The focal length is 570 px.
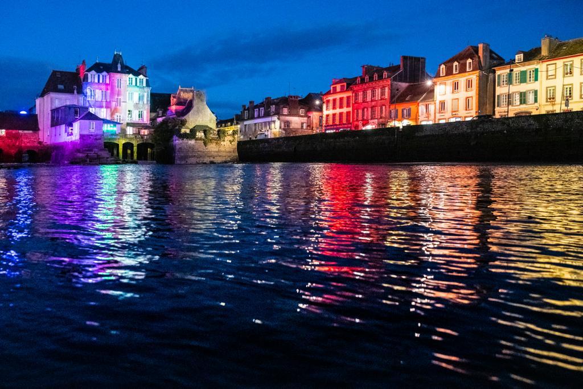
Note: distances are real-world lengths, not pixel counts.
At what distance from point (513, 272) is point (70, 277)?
5.75 metres

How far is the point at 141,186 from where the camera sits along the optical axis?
28.9m

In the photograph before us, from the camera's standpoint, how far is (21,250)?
948cm

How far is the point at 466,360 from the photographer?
4332mm

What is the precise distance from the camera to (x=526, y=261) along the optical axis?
8.24 m

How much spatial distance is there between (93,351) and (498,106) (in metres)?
75.2

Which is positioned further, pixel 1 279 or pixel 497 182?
pixel 497 182

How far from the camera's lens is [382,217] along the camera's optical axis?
13828 mm

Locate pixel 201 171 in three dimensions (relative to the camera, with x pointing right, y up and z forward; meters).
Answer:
(-8.54, 2.22, 54.22)

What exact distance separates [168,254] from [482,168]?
38.3 meters

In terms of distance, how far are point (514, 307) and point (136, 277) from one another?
179 inches

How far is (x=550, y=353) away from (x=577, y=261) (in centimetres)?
430

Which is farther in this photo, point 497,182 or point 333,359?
point 497,182

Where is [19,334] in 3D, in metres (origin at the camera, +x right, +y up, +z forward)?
(-2.38, -1.22, 4.98)

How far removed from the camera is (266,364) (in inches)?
169

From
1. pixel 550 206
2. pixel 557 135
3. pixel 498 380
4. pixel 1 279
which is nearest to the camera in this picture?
pixel 498 380

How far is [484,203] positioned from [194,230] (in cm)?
938

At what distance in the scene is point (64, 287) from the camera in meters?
6.76

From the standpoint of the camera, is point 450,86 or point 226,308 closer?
point 226,308

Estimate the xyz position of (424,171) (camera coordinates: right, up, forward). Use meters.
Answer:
(9.83, 1.73, 42.12)

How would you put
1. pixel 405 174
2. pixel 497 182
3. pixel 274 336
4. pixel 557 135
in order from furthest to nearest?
pixel 557 135 > pixel 405 174 > pixel 497 182 > pixel 274 336

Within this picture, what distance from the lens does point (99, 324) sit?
5.27 meters

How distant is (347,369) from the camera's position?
4156 mm
